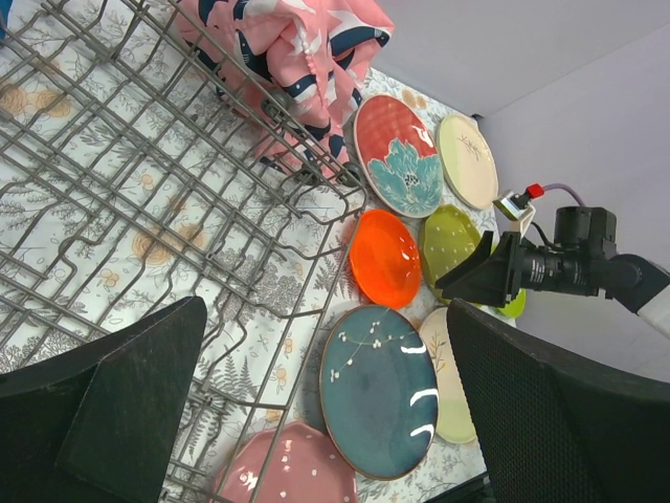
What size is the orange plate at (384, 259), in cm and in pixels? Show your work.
Real span ≈ 14.8 cm
Endpoints: (373, 209), (395, 308)
Span in the image = √((395 - 373)² + (308 - 209)²) = 101 px
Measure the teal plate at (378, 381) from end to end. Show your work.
Real span ≈ 20.9 cm
Endpoints: (368, 306), (389, 479)
Span in the image = √((389 - 368)² + (479 - 306)²) = 174 px
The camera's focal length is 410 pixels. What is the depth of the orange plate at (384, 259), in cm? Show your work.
Distance from the camera = focal length × real span / span in the image = 410 × 14.8 / 101 = 60.1 cm
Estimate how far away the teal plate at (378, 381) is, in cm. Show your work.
Distance from the camera = focal length × real span / span in the image = 410 × 20.9 / 174 = 49.2 cm
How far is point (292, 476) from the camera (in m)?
0.439
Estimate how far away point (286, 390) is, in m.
0.470
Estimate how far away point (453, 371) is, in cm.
66.0
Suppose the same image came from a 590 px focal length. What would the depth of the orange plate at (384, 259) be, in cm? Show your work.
Distance from the camera = focal length × real span / span in the image = 590 × 14.8 / 101 = 86.5 cm
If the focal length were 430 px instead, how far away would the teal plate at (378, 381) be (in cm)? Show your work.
Distance from the camera = focal length × real span / span in the image = 430 × 20.9 / 174 = 51.6 cm
